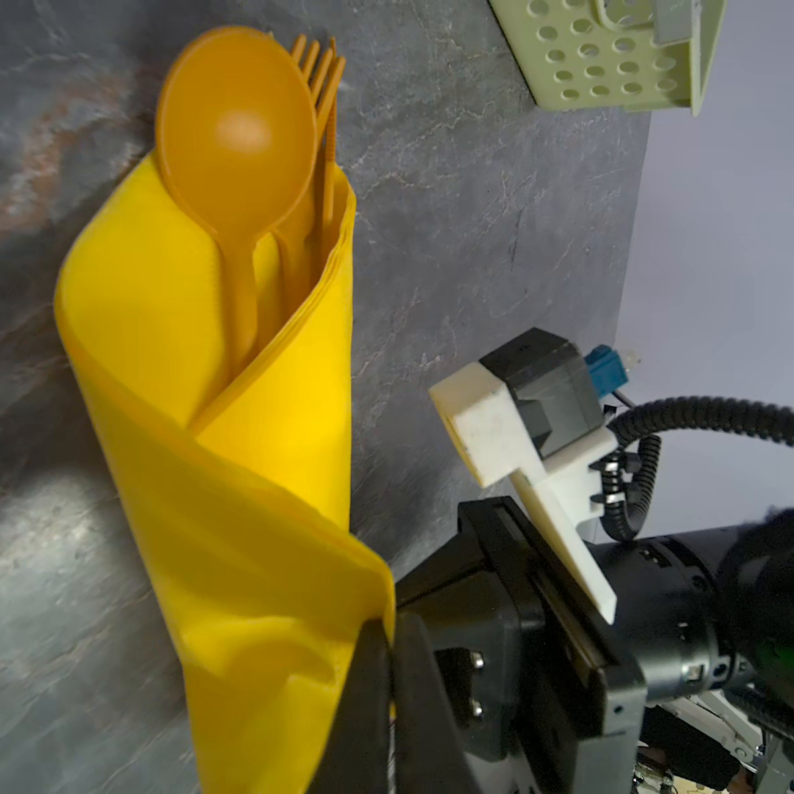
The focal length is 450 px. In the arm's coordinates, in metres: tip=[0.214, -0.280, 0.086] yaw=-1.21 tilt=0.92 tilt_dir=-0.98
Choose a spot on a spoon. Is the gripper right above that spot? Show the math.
Spoon: pixel (235, 103)
Going straight down, the gripper lands at: (187, 525)
Error right in the picture ≈ 0.018 m
Error up in the picture ≈ 0.109 m
Picture right, in the arm's axes = (cos(yaw), sin(yaw)) = (cos(-1.21), sin(-1.21)) = (0.353, -0.936)
Picture up, in the arm's axes = (-sin(yaw), cos(yaw)) = (0.936, 0.353)
Move = error right * picture right + error up * picture up = 0.018 * (0.353, -0.936) + 0.109 * (0.936, 0.353) = (0.108, 0.022) m
Target = tip + move = (0.214, -0.280) + (0.108, 0.022) = (0.322, -0.258) m
Length of the move = sqrt(0.108^2 + 0.022^2) = 0.110 m
Lined up (within 0.02 m)? 0.110 >= 0.02, so no
